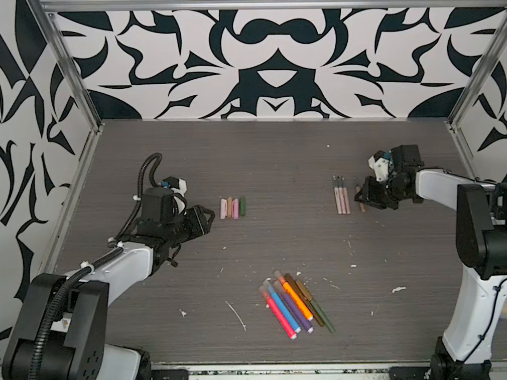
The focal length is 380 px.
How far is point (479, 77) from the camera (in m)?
1.118
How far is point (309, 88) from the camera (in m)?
1.178
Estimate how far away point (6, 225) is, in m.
0.858
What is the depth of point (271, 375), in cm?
78.0
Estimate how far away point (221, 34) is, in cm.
104.6
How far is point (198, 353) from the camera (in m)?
0.802
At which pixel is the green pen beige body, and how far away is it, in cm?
(337, 191), 104.6 cm
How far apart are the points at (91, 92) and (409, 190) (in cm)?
96.6
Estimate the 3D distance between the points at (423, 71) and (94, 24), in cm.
94.6
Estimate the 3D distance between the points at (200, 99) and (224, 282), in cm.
58.9
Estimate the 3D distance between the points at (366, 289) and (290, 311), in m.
0.187
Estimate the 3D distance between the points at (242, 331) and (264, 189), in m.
0.386
